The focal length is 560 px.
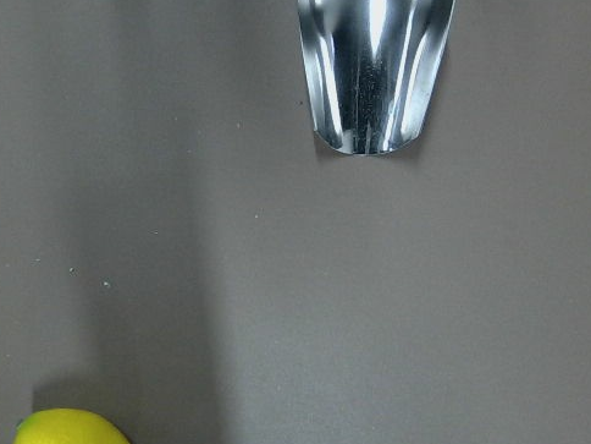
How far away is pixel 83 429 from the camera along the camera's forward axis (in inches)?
13.91

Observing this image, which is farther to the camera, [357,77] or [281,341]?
[281,341]

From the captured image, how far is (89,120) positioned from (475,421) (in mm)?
334

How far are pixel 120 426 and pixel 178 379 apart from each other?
0.053 meters

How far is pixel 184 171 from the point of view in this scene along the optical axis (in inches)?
15.18

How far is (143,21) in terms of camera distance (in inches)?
15.01

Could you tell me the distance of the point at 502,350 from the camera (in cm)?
38.8

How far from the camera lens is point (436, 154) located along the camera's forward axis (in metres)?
0.383

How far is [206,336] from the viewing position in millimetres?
391

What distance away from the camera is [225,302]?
389 millimetres

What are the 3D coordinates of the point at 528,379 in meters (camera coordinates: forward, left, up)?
(0.389, -0.156, -0.106)

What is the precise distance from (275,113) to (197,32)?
0.253ft

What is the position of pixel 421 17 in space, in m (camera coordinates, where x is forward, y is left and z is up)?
(0.355, -0.079, 0.128)

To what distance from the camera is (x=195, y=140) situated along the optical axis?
38.5 cm

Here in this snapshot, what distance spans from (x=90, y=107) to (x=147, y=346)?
17.1cm

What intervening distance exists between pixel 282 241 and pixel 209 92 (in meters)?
0.114

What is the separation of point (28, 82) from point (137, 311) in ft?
0.578

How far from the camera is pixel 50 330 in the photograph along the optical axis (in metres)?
0.392

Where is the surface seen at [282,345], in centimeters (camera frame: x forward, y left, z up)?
(39.0, 0.9, -8.5)
